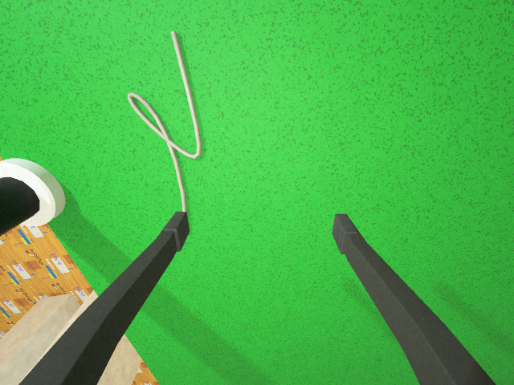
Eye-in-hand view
In the plane at right angles to the fingers, the tool must move to align with the spot at pixel x=161, y=145 by 12 cm left and 2 cm up.
With the gripper as reference, the spot at pixel x=133, y=91 sits to the left.
To line up with the spot at pixel x=503, y=40, the gripper must shift right.
